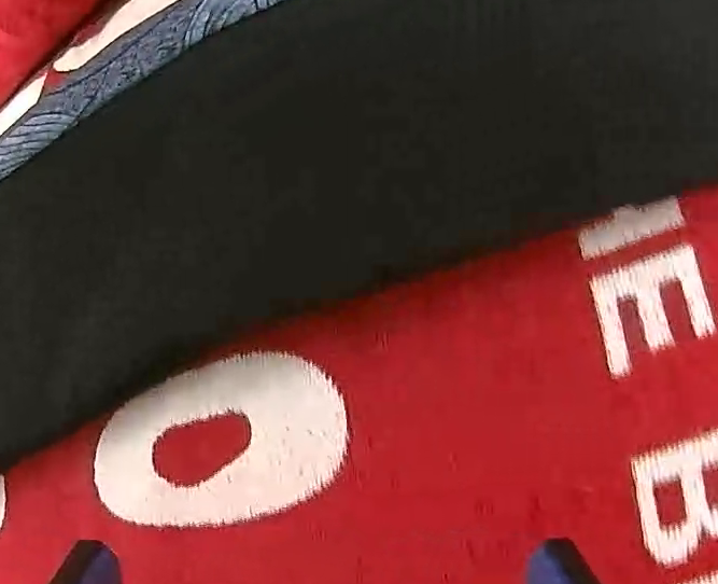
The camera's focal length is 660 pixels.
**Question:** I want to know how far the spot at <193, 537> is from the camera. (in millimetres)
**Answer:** 230 mm

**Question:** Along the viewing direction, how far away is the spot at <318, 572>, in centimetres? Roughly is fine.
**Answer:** 20 cm

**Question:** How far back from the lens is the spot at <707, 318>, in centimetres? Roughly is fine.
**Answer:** 16 cm

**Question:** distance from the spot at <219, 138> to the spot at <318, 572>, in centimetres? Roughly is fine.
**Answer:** 17 cm

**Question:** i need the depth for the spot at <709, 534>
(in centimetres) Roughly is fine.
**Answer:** 15 cm

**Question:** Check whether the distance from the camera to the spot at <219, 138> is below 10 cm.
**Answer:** no

